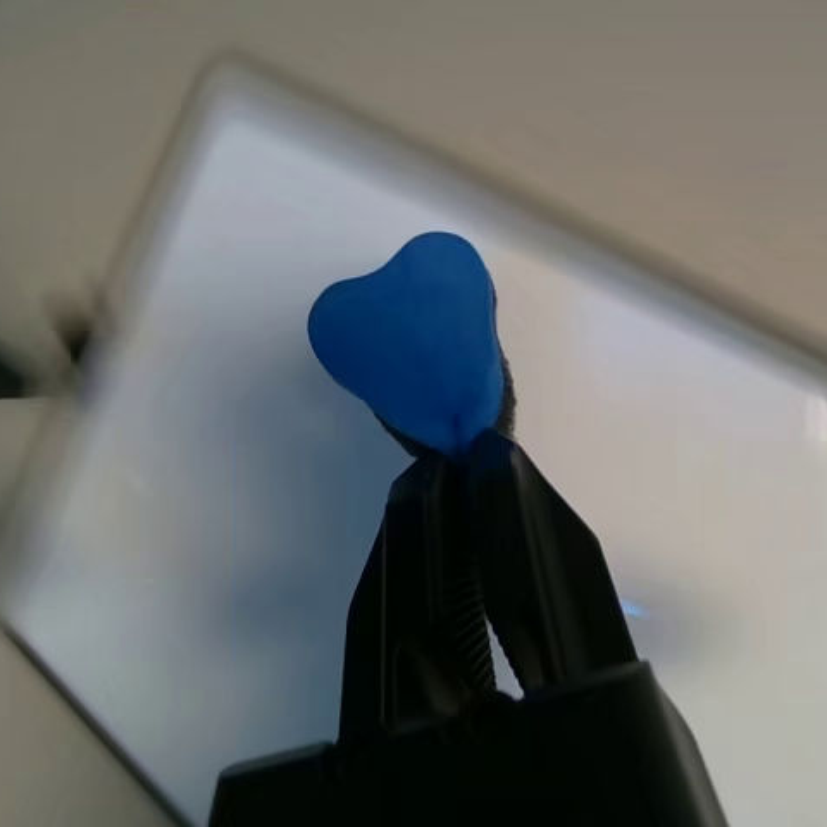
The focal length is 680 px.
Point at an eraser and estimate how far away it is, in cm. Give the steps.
Pixel: (414, 335)
Edge pixels: (352, 393), (494, 312)
Span in the image = √((494 − 352)² + (393 − 312)²) = 163 px
Physical span ≈ 3.1 cm
Depth = focal length × physical span / span in the image = 680 × 3.1 / 163 = 12.9 cm
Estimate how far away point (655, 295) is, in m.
0.203
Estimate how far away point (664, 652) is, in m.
0.196
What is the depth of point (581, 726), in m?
0.063
